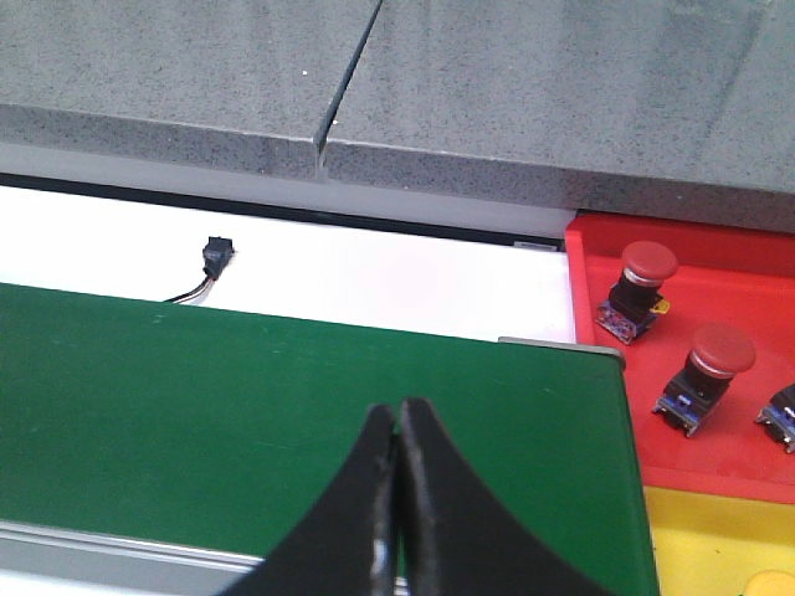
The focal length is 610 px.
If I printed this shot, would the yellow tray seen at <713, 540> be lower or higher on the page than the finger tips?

In the shot, the yellow tray seen at <713, 540> appears lower than the finger tips.

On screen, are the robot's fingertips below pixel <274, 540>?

No.

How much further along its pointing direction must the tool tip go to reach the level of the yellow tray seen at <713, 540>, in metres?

0.195 metres forward.

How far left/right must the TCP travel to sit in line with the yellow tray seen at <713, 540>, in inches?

Probably 7.4 inches to the right.

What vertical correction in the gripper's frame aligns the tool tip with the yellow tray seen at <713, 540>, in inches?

It's 8.0 inches down in the gripper's frame.

